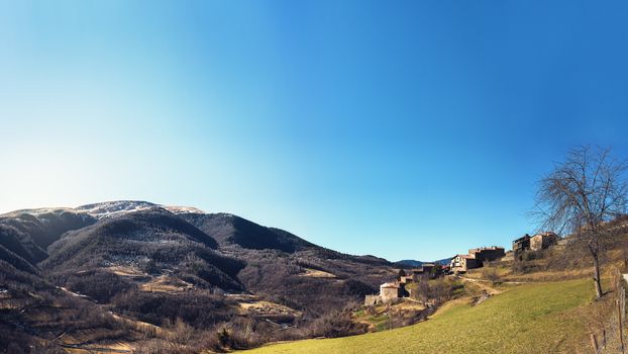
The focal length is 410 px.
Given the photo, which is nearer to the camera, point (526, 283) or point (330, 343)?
point (330, 343)

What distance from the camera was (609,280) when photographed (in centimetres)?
3356

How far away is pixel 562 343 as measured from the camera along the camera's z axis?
2123 cm

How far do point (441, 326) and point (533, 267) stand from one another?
147 ft

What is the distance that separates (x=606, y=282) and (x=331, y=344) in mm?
23747

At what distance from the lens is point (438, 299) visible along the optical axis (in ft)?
235

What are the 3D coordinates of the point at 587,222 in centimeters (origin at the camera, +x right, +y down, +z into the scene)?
(1876, 309, 2789)

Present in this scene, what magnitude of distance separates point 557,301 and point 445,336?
9191 mm

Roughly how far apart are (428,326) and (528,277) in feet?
117

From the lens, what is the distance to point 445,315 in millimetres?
45594

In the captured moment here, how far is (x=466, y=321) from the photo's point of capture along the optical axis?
33.3 meters

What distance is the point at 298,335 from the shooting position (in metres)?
66.4

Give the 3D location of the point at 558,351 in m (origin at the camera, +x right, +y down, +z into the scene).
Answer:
(12.24, 8.71, 20.30)

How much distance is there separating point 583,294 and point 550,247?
2122 inches

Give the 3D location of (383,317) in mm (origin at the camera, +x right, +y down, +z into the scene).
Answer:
(13001, 26288, 76312)

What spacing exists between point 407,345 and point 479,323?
6.21 meters

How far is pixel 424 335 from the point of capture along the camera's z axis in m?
31.6

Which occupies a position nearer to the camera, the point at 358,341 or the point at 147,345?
the point at 358,341

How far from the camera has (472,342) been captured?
25.5m

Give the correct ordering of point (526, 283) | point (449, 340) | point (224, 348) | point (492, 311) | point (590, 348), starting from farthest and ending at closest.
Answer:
point (526, 283), point (224, 348), point (492, 311), point (449, 340), point (590, 348)

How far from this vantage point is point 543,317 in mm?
27750

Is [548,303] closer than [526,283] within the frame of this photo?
Yes

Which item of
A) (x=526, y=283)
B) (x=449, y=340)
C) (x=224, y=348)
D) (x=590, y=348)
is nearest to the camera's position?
(x=590, y=348)
